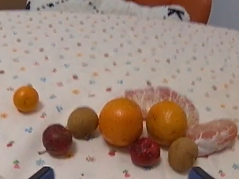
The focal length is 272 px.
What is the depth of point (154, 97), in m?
0.282
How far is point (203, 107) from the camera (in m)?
0.315
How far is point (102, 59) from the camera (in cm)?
36.2
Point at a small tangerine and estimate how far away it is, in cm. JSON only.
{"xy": [25, 98], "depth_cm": 24.5}
